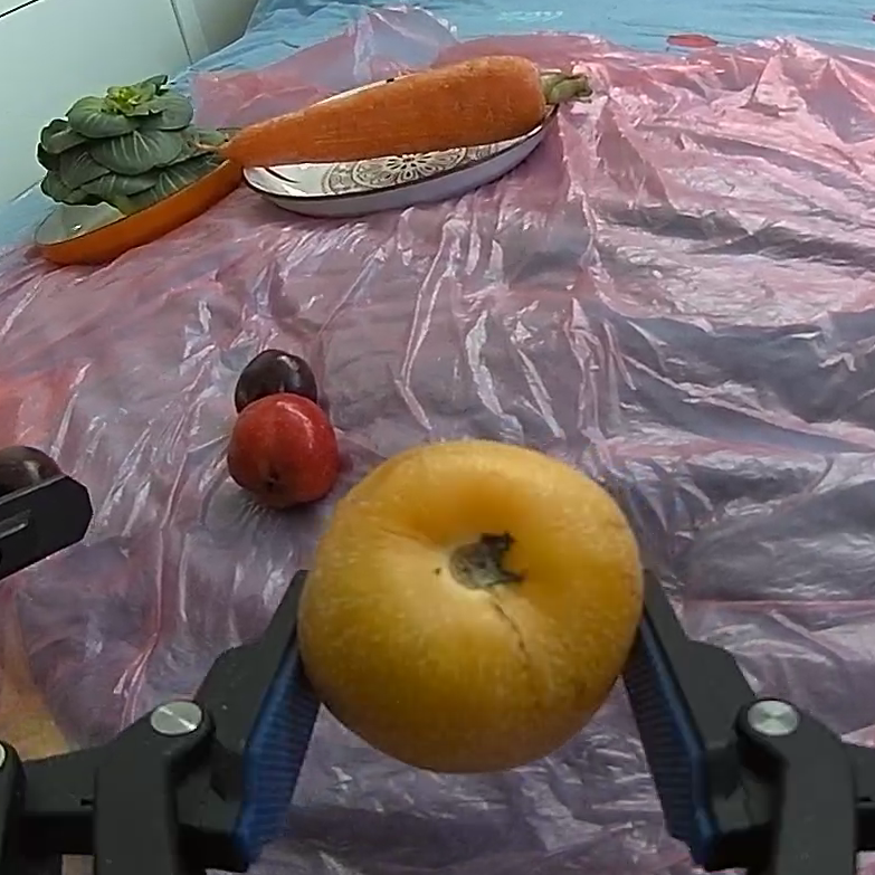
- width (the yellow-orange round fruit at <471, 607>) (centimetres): 4.6
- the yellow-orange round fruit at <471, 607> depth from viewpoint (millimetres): 86
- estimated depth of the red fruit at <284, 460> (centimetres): 18.8
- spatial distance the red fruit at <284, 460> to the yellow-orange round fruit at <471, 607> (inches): 4.5
